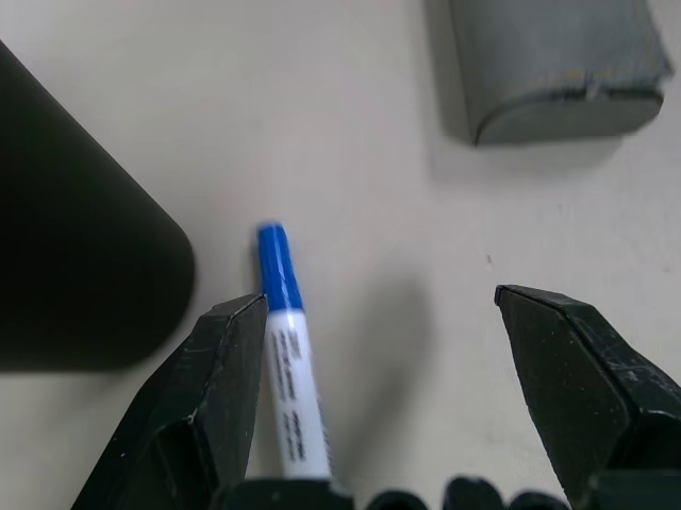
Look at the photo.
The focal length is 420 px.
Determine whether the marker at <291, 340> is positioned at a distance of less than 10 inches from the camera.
yep
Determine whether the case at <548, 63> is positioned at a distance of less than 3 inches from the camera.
nope
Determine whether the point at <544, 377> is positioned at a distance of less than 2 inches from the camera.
nope
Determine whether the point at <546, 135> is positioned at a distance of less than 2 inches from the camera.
nope
